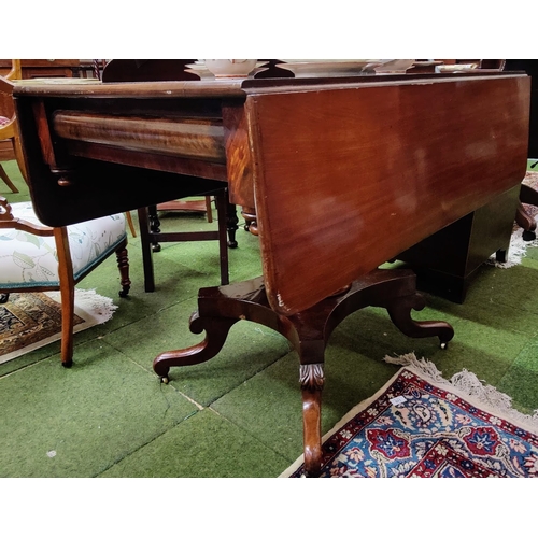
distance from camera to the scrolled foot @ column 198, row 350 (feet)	5.4
